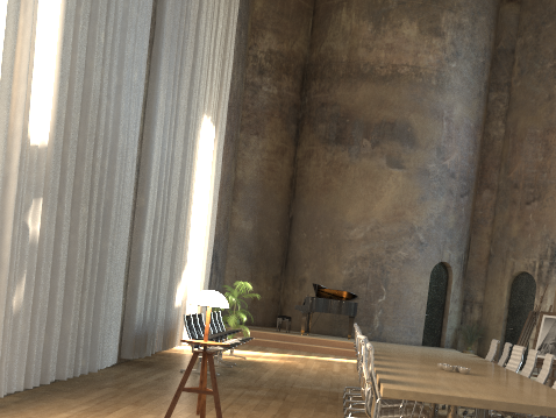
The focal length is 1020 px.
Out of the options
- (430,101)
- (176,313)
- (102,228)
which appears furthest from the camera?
(430,101)

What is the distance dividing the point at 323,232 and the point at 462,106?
4889mm

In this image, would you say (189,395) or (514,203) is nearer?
(189,395)

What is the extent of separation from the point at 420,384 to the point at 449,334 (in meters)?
20.3

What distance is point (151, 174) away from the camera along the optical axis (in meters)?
15.4

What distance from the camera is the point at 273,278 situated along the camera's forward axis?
27905 millimetres

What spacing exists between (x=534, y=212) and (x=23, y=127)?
19.6 metres

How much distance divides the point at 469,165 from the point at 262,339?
7.78m

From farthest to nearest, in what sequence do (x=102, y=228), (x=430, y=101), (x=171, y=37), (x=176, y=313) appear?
(x=430, y=101) → (x=176, y=313) → (x=171, y=37) → (x=102, y=228)

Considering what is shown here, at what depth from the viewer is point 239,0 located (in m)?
23.2

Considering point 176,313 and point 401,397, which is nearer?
point 401,397

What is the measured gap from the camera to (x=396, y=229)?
26477mm

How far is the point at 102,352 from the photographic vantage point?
13.2 m

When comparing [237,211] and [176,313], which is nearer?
[176,313]

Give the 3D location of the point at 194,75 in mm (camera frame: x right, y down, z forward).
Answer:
(-1377, -2206, 18095)

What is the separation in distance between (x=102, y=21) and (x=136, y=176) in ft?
11.7

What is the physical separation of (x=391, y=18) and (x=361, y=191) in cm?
441

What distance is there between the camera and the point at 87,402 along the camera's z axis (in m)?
10.3

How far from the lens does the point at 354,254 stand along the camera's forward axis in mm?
26543

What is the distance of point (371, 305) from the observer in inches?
1036

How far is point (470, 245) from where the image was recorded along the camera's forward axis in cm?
2824

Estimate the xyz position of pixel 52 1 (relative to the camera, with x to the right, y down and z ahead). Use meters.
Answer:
(-2.06, -1.87, 10.16)

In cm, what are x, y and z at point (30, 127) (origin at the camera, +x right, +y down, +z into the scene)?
(-220, -70, 967)
